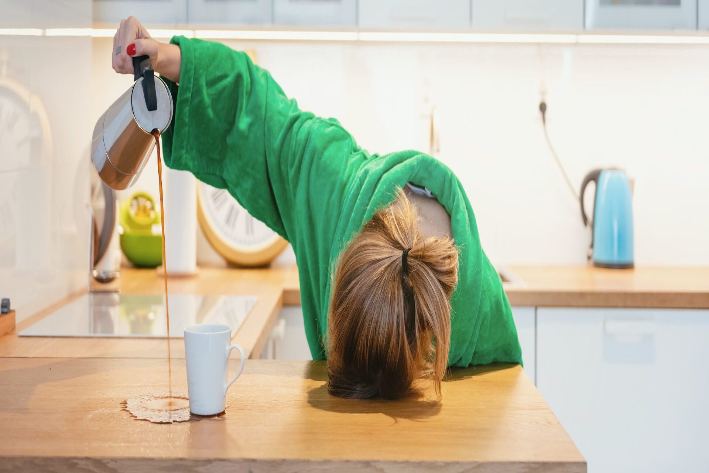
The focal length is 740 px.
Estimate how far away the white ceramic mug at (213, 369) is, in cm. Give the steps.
Edge pixels: (212, 323), (219, 414)
Physical span ~ 10.7 cm
Span in the image = sqrt((219 - 212)**2 + (414 - 323)**2) = 91 px
Depth = focal length * physical span / span in the image = 740 * 10.7 / 91 = 87.0 cm
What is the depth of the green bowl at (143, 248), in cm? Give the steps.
Edge pixels: (120, 247), (162, 247)
Physical span ~ 12.9 cm
Span in the image = 162 - 120 = 42 px
Depth = focal length * physical span / span in the image = 740 * 12.9 / 42 = 227.3 cm
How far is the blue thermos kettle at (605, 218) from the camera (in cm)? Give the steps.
Edge pixels: (605, 168), (610, 268)
Physical span ~ 30.2 cm
Span in the image = sqrt((610 - 605)**2 + (268 - 168)**2) = 100 px
Depth = focal length * physical span / span in the image = 740 * 30.2 / 100 = 223.5 cm
